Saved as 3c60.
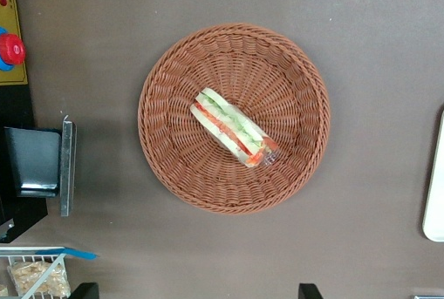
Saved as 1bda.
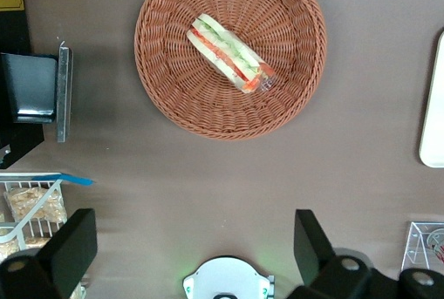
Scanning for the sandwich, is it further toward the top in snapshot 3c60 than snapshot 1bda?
No.

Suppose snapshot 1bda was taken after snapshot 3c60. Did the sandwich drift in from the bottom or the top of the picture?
The bottom.

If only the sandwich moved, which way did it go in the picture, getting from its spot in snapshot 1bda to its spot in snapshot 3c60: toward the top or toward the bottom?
Toward the bottom.

